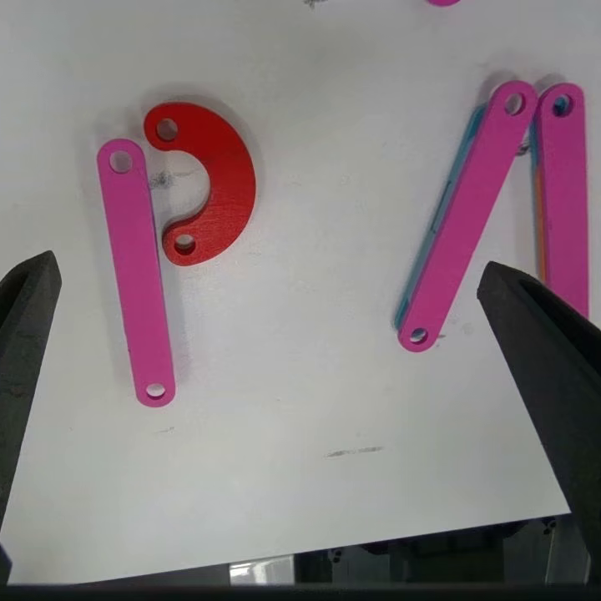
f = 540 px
width (the pink bar) - 2 cm
true length of the pink bar - 13 cm
depth to the pink bar - 24 cm
